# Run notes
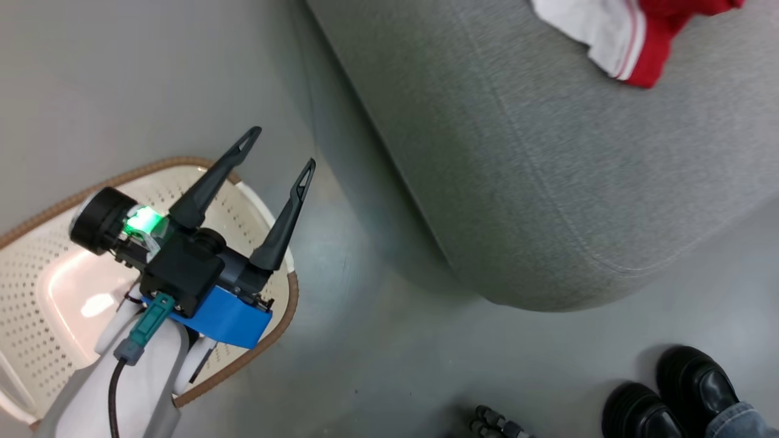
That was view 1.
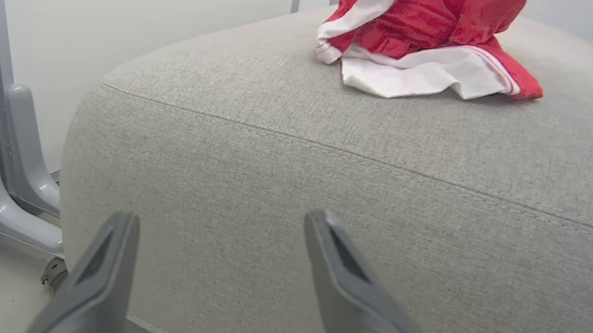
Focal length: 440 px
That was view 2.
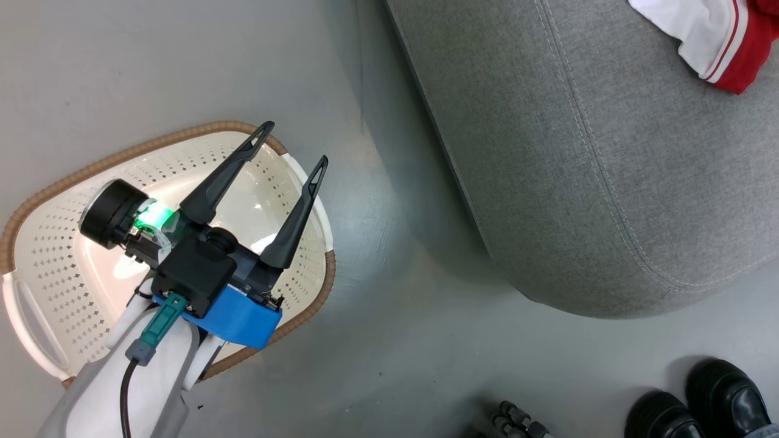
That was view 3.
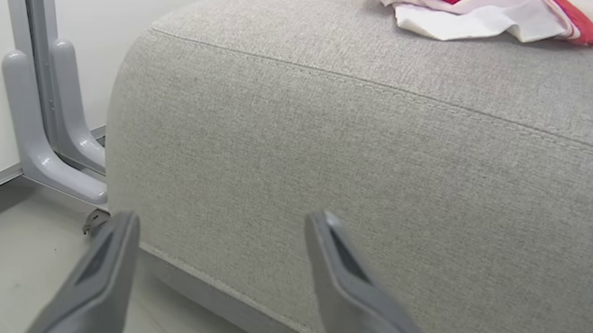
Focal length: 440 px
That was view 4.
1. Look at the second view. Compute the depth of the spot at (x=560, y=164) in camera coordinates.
284 millimeters.
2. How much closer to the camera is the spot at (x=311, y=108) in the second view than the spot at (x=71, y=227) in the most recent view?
287 millimeters.
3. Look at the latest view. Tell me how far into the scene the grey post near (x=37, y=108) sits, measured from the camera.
592 millimeters.
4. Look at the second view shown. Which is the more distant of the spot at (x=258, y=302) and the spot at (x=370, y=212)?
The spot at (x=258, y=302).
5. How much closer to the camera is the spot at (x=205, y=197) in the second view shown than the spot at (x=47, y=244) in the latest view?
253 millimeters.
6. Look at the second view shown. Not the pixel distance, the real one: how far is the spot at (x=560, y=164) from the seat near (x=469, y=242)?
77 millimeters.
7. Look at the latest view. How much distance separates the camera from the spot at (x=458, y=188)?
281 millimeters.
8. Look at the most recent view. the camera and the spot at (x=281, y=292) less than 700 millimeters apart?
Yep.
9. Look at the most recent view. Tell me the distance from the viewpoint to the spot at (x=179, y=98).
352 millimeters.
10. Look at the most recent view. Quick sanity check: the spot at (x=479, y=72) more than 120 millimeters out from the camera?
Yep.
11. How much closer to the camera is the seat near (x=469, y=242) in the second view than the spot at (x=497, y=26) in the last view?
71 millimeters.
